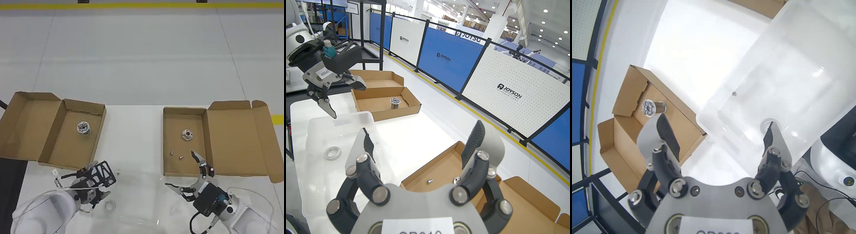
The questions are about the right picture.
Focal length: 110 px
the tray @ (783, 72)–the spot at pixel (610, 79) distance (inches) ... 67.7
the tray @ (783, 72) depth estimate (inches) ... 9.8
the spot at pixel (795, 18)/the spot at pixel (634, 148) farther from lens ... spot at pixel (634, 148)
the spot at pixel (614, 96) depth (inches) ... 48.5
